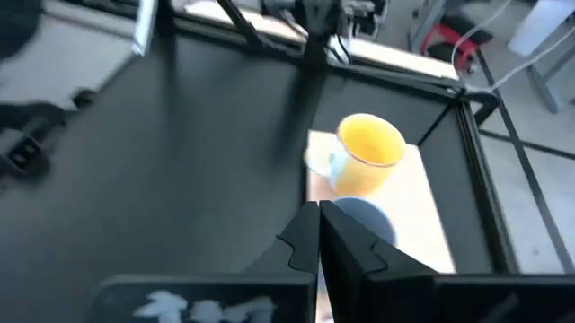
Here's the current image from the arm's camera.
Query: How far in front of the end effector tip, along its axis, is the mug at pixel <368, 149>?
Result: Around 0.274 meters
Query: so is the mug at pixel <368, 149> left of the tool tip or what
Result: No
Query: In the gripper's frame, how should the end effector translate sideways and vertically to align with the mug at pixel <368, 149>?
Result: Right: 0.096 meters, down: 0.064 meters
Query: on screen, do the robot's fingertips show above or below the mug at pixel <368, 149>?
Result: Below
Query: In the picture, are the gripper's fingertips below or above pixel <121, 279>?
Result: Above
